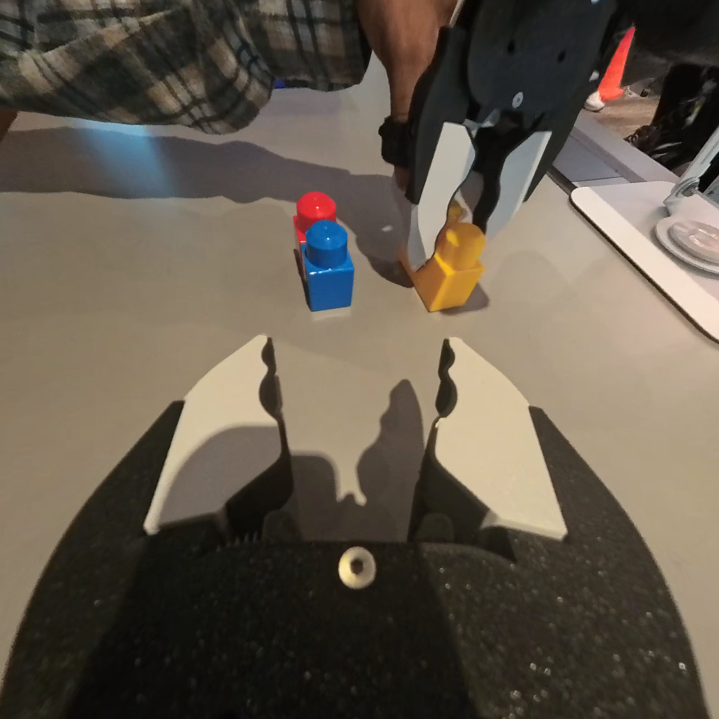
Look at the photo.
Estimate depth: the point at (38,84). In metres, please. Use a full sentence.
Relative to the camera, the point at (38,84) sits at a depth of 0.193 metres.

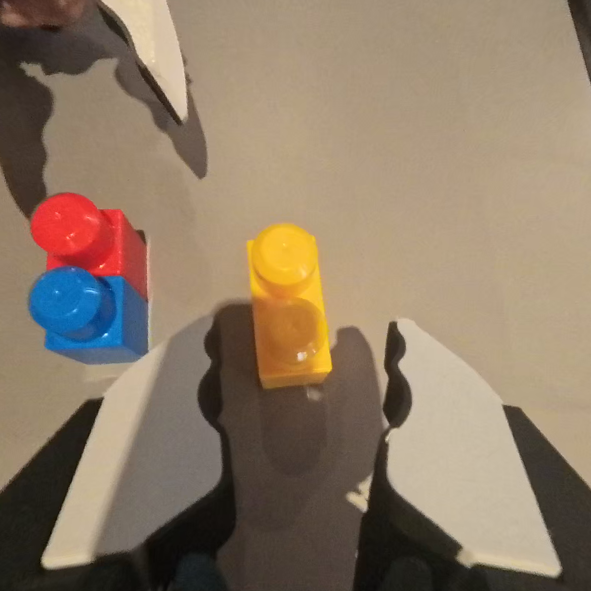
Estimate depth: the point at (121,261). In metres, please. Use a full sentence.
Relative to the camera, the point at (121,261) sits at a depth of 0.184 metres.

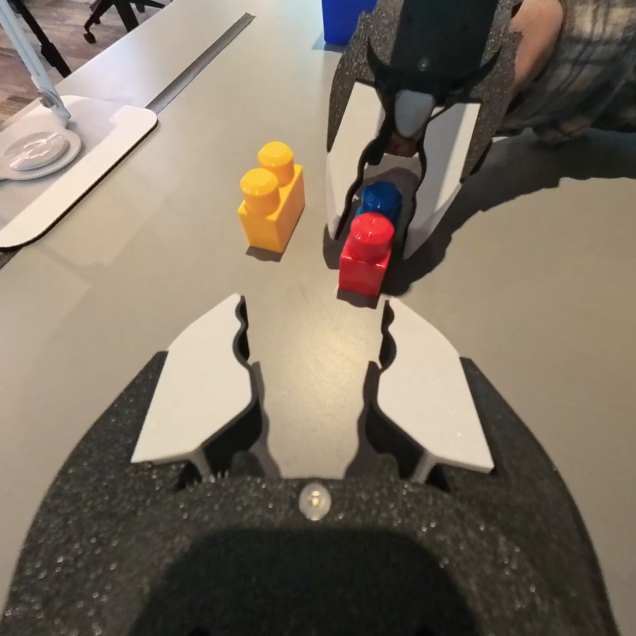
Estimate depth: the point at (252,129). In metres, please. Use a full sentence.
Relative to the camera, the point at (252,129) sits at a depth of 0.311 metres.

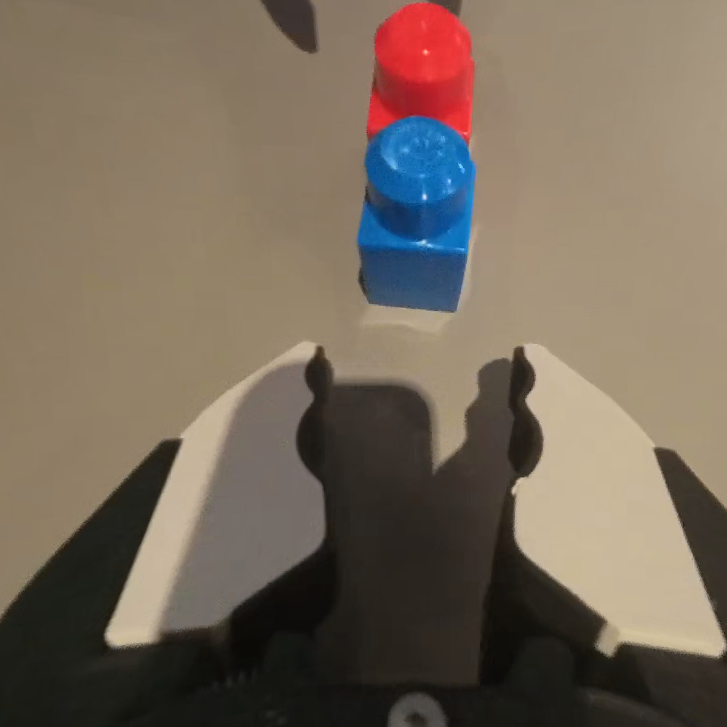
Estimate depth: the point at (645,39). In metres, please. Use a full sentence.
Relative to the camera, the point at (645,39) sits at a depth of 0.203 metres.

